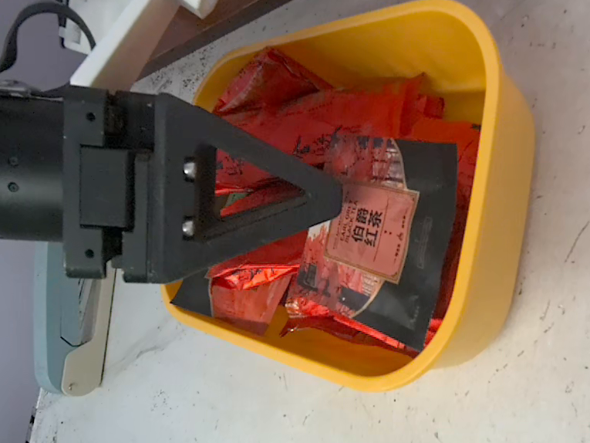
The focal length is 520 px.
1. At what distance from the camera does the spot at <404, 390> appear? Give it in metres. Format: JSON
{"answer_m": 0.276}
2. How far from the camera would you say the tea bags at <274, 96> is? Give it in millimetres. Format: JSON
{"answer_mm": 328}
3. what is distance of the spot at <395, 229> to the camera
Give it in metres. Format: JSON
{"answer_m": 0.222}
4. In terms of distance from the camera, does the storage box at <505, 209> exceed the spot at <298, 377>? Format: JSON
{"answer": false}
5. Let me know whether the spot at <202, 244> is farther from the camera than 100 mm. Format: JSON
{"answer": true}
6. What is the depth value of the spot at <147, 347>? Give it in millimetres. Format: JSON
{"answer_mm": 504}
